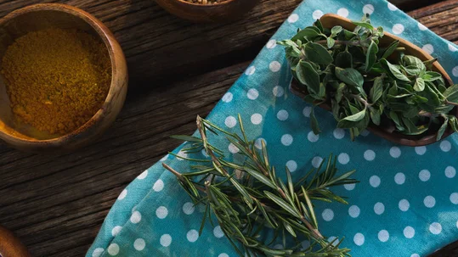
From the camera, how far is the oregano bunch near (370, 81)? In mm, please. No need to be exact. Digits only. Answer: 532
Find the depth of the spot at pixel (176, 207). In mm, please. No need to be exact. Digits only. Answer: 565
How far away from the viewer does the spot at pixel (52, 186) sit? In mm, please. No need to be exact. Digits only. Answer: 602
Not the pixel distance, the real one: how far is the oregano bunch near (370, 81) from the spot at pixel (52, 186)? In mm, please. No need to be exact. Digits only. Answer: 256
